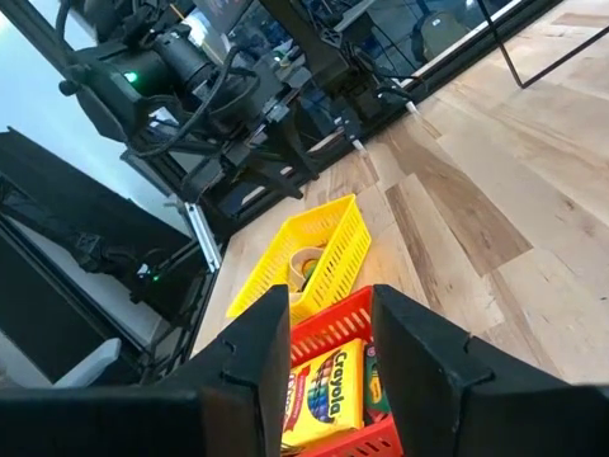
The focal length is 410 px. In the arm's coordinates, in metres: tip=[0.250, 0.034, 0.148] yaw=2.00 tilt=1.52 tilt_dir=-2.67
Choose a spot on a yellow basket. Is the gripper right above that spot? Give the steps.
Yellow basket: pixel (308, 230)
Spot straight below the gripper: below the picture
Error right in the picture ~ -0.090 m
Error up in the picture ~ 0.360 m
Picture right, in the arm's axes = (cos(yaw), sin(yaw)) = (cos(2.00), sin(2.00)) = (-0.416, 0.909)
Picture up, in the arm's axes = (-sin(yaw), cos(yaw)) = (-0.909, -0.416)
Move = error right * picture right + error up * picture up = -0.090 * (-0.416, 0.909) + 0.360 * (-0.909, -0.416) = (-0.290, -0.232) m
Goal = tip + move = (0.250, 0.034) + (-0.290, -0.232) = (-0.040, -0.198) m
Distance to move = sqrt((-0.290)**2 + (-0.232)**2) = 0.371 m
Lined up (within 0.02 m)? 0.371 >= 0.02, so no
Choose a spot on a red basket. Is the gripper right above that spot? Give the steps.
Red basket: pixel (339, 324)
Spot straight below the gripper: below the picture
Error right in the picture ~ -0.066 m
Error up in the picture ~ 0.160 m
Picture right, in the arm's axes = (cos(yaw), sin(yaw)) = (cos(2.00), sin(2.00)) = (-0.416, 0.909)
Picture up, in the arm's axes = (-sin(yaw), cos(yaw)) = (-0.909, -0.416)
Move = error right * picture right + error up * picture up = -0.066 * (-0.416, 0.909) + 0.160 * (-0.909, -0.416) = (-0.118, -0.127) m
Goal = tip + move = (0.250, 0.034) + (-0.118, -0.127) = (0.132, -0.093) m
Distance to move = sqrt((-0.118)**2 + (-0.127)**2) = 0.173 m
Lined up (within 0.02 m)? 0.173 >= 0.02, so no
